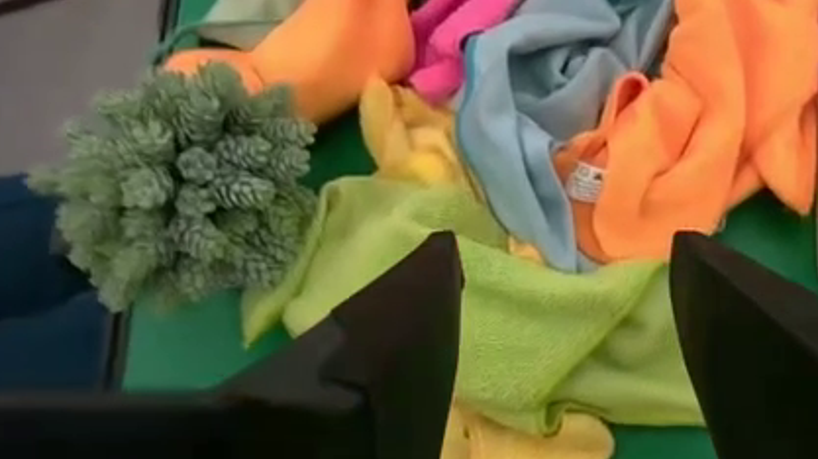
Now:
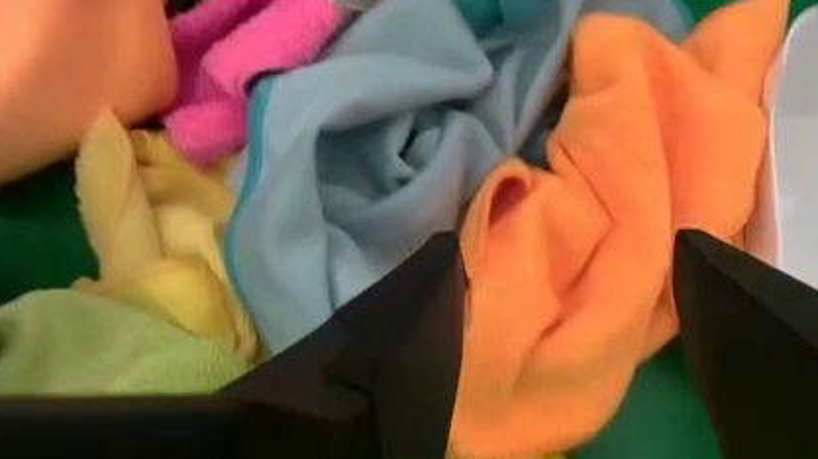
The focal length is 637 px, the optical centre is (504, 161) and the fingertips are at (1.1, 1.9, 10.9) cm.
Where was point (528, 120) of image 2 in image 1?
[646, 51]
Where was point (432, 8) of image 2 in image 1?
out of view
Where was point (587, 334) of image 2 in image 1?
[689, 174]
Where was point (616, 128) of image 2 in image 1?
[704, 43]
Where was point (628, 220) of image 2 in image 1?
[717, 102]
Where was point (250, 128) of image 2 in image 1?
[465, 66]
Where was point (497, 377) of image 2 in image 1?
[626, 203]
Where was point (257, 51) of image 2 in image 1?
[465, 22]
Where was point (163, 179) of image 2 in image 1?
[411, 113]
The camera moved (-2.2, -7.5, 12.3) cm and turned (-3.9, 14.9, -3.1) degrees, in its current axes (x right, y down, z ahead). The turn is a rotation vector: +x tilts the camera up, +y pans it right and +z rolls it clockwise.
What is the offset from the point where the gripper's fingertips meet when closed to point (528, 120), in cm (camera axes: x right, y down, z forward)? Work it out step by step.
Match in image 1: (646, 51)
Lens distortion: small
With the camera's turn undone = (646, 51) rotated by (3.9, -14.9, 3.1) degrees = (486, 12)
Disparity in y = 12 - 120 = -108 px
Pixels from centre = 12 - 161 = -149 px
Depth = (focal length * move down - pixels from centre * move ahead) / disparity = (637 * (-7.5) - (-149) * 12.3) / (-108) = (-4777.5 - (-1832.7)) / (-108) = -2944.8 / (-108) = 27.3 cm
Right of the camera = (x - centre x) * depth / focal length = (528 - 504) * 27.3 / 637 = 1.0 cm
Down from the camera = (y - centre y) * depth / focal length = (120 - 161) * 27.3 / 637 = -1.8 cm
From the fingertips = (right, down, depth) - fingertips = (1.0, -1.8, 27.3) - (1.1, 1.9, 10.9) = (-0.1, -3.7, 16.4) cm
Is that point where the fingertips would close? no
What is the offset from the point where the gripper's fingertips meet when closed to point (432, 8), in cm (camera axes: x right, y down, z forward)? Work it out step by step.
Match in image 1: out of view, so can't triangulate
Depth: about 27.4 cm
Right of the camera = (x - centre x) * depth / focal length = (432 - 504) * 27.4 / 637 = -3.1 cm
Down from the camera = (y - centre y) * depth / focal length = (8 - 161) * 27.4 / 637 = -6.6 cm
From the fingertips = (right, down, depth) - fingertips = (-3.1, -6.6, 27.4) - (1.1, 1.9, 10.9) = (-4.2, -8.5, 16.5) cm
Is that point where the fingertips would close? no
